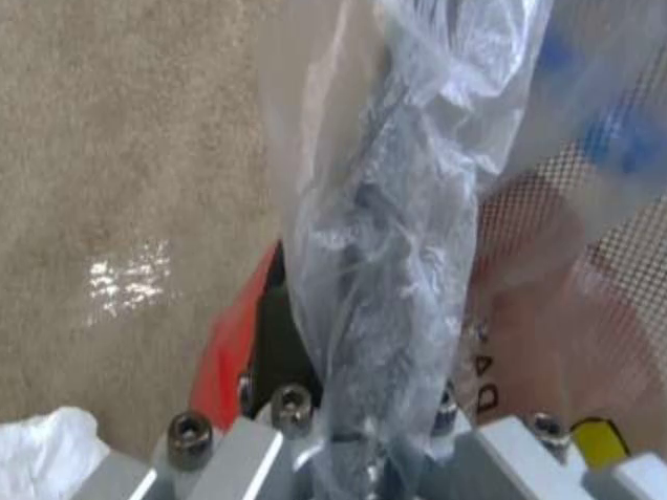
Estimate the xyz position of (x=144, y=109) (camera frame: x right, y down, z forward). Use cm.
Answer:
(-17.8, -9.9, 47.1)

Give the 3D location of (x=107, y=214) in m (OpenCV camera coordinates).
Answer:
(-0.197, -0.023, 0.432)

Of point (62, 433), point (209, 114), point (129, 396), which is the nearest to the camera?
point (62, 433)

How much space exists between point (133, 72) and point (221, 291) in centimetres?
18.0

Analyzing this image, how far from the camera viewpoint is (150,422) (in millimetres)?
403

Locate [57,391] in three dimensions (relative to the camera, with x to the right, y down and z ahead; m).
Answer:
(-0.217, 0.084, 0.381)

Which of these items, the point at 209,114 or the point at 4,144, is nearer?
the point at 4,144

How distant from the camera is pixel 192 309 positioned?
441mm

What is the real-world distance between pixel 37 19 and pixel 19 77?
4.9 cm

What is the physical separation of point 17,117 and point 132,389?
204mm

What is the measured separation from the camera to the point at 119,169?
44.6cm

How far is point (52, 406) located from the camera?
37.7cm

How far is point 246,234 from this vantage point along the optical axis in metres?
0.480

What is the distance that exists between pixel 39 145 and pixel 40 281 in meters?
0.093

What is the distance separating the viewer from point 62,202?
41.9cm

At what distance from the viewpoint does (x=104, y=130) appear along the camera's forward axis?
450 millimetres

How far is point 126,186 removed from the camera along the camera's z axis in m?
0.445

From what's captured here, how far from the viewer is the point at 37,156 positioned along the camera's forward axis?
0.420 m

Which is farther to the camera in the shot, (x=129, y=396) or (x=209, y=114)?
(x=209, y=114)

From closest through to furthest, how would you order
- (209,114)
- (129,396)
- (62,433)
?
1. (62,433)
2. (129,396)
3. (209,114)

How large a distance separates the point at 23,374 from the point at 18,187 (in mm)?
120

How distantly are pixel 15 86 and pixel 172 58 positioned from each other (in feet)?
0.468
